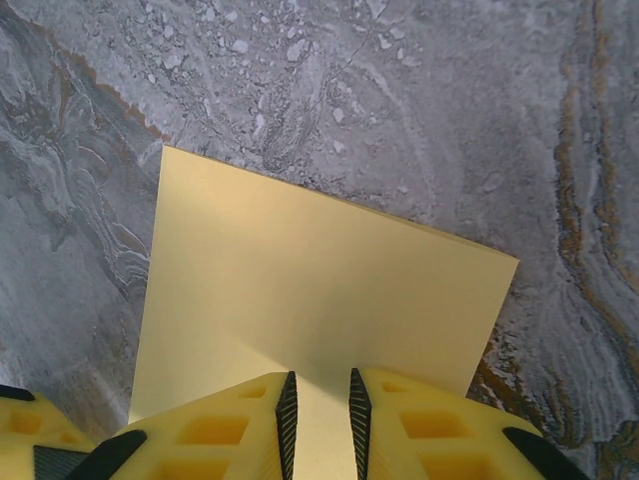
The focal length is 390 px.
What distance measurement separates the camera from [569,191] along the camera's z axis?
0.229 ft

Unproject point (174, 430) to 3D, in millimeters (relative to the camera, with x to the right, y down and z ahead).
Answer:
(-25, 32, 65)

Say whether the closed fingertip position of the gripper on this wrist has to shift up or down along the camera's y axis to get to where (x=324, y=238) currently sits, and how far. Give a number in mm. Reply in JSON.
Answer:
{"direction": "up", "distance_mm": 36}

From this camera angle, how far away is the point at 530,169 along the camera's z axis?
0.236 ft

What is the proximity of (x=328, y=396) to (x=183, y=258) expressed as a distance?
5.6 cm

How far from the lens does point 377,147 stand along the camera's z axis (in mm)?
84

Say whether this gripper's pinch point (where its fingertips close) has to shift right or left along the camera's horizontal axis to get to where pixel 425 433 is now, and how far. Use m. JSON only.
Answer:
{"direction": "right", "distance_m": 0.019}

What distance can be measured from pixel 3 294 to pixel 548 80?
0.206m

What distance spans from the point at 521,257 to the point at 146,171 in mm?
102

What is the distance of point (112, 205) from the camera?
125 millimetres

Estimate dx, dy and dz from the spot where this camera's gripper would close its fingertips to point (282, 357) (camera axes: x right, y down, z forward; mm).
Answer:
(-11, -4, 10)

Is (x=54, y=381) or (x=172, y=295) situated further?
(x=54, y=381)

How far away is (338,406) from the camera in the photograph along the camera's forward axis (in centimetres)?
9.8

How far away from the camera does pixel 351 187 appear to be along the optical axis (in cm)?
8.8

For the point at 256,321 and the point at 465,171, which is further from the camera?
the point at 256,321

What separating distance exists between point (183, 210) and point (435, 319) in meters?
0.073

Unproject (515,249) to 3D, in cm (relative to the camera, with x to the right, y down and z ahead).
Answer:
(3.8, 0.2, 7.5)

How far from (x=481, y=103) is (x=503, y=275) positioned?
3.3 cm

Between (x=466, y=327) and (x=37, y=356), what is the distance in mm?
170

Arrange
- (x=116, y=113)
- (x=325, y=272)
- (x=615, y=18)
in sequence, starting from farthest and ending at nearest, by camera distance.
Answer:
(x=116, y=113) → (x=325, y=272) → (x=615, y=18)

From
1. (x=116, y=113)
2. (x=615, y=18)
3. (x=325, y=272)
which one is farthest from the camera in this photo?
(x=116, y=113)

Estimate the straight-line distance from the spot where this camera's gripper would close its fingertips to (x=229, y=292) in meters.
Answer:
0.037

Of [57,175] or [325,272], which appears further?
[57,175]

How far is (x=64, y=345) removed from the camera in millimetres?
150

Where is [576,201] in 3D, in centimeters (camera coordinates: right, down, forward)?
(4.6, -0.7, 7.0)

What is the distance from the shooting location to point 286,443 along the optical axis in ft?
0.274

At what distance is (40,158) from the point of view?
138 mm
